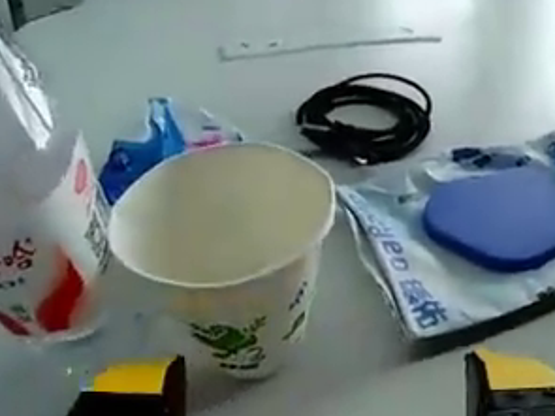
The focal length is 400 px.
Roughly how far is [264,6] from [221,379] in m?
0.603

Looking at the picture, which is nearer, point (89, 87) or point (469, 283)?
point (469, 283)

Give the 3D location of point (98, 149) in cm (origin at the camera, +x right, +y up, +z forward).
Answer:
(-14.9, 4.7, 30.5)

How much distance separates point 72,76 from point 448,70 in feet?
1.492

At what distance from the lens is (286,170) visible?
147 mm

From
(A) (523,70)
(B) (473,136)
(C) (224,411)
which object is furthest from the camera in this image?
(A) (523,70)

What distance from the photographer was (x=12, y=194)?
0.081 meters

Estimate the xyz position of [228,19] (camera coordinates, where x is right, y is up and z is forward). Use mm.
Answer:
(-79, 285, 558)

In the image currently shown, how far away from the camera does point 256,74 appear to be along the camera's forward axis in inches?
15.39

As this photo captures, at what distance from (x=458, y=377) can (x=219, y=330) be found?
109mm

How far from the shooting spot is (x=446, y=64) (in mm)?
403

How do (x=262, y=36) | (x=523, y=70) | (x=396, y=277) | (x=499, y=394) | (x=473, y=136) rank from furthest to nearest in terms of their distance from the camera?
(x=262, y=36) > (x=523, y=70) > (x=473, y=136) > (x=396, y=277) > (x=499, y=394)

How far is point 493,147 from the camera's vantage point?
264mm

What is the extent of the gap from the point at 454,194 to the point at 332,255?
86 millimetres

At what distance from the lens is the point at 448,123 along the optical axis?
0.308m

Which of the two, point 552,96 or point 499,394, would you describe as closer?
point 499,394

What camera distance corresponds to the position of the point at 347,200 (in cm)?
21.3

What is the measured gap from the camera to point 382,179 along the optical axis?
0.795 feet

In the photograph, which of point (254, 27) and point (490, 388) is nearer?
point (490, 388)

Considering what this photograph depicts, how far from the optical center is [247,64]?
41.3 cm

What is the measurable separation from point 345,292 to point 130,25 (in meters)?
0.596

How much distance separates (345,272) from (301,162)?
82 mm

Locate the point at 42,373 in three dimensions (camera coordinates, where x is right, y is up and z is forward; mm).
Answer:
(-119, -83, 162)
